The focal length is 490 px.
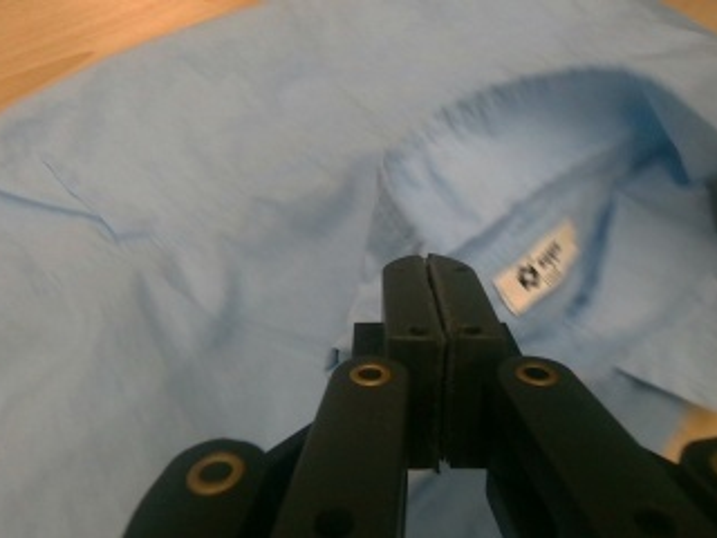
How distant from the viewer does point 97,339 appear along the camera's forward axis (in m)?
0.16

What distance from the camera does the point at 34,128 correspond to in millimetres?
199

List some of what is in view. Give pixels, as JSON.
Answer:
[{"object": "white label", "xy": [538, 270]}]

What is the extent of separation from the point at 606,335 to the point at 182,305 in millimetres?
144

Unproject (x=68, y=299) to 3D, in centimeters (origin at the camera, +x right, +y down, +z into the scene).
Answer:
(-9.5, 1.0, 16.2)

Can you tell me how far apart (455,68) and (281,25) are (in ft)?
0.29

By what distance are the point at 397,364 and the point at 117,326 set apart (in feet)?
0.39

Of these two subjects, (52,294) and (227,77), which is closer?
(52,294)

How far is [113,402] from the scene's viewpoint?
14.6 centimetres

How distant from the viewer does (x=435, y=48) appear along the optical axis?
24.0cm

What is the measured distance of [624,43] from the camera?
0.25 meters

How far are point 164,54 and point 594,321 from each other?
21.6 centimetres

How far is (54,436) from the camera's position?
141mm

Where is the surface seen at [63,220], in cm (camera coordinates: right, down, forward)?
(-10.6, -1.7, 17.8)

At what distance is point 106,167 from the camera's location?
19.1cm

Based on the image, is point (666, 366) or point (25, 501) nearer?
point (25, 501)

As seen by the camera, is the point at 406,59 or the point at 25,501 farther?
the point at 406,59

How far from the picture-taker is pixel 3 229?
0.573 feet
